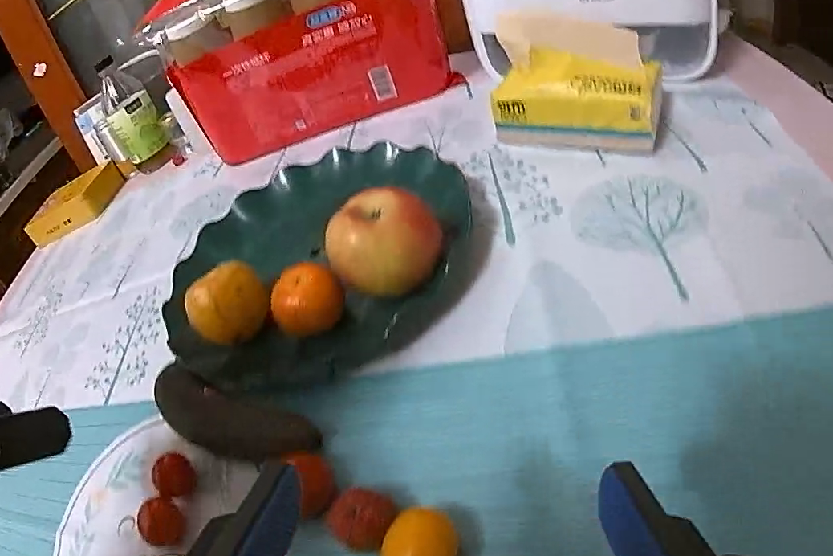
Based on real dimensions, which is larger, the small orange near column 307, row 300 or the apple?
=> the apple
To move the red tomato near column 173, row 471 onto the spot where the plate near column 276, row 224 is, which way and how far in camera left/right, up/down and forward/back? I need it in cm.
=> right by 0.9 centimeters, up by 17.2 centimeters and forward by 15.4 centimeters
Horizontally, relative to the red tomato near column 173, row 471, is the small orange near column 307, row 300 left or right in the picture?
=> right
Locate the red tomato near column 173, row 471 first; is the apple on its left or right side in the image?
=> right
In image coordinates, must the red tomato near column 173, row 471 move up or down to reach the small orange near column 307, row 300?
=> up
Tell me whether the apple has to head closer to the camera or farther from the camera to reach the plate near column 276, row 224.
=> farther
